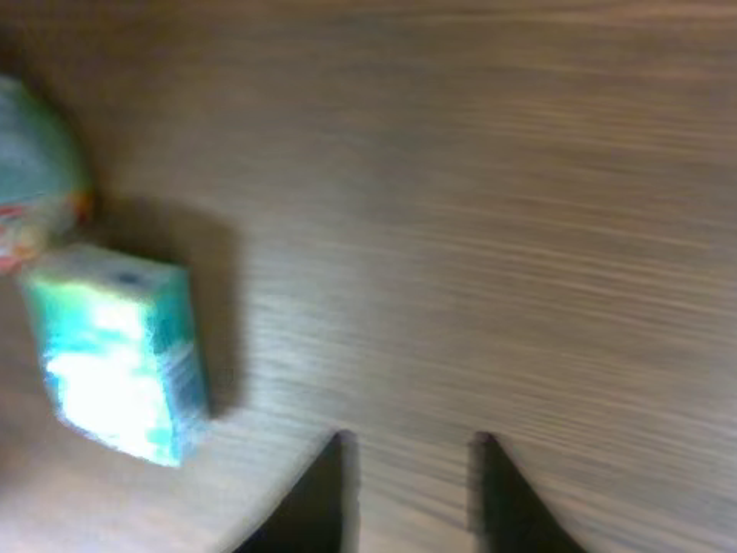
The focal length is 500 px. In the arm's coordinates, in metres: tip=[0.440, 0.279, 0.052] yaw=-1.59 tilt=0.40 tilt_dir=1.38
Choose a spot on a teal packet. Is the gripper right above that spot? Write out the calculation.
Teal packet: at (105, 297)
Where the gripper would land: (484, 337)
Offset right in the image ≈ -0.114 m
Offset up in the image ≈ 0.005 m
Image right, in the arm's axes = (cos(yaw), sin(yaw)) = (cos(-1.59), sin(-1.59)) = (-0.019, -1.000)
Image up, in the arm's axes = (-sin(yaw), cos(yaw)) = (1.000, -0.019)
Move = offset right · image right + offset up · image up = -0.114 · (-0.019, -1.000) + 0.005 · (1.000, -0.019) = (0.007, 0.114) m
Target = tip + move = (0.440, 0.279) + (0.007, 0.114) = (0.447, 0.393) m
Distance to move = √(0.007² + 0.114²) = 0.114 m
Lined up (within 0.02 m)? 0.114 ≥ 0.02, so no
